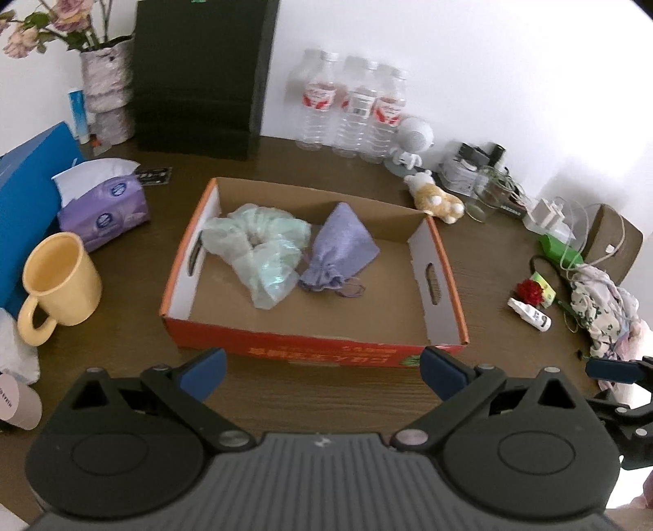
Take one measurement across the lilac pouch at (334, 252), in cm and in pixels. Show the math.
Physical size ≈ 8.3 cm
Edge pixels: (314, 237), (360, 271)
Apparent size = sqrt((360 - 314)^2 + (271 - 237)^2) = 57 px
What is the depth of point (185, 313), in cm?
32.8
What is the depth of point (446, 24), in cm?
42.3
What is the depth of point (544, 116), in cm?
54.7
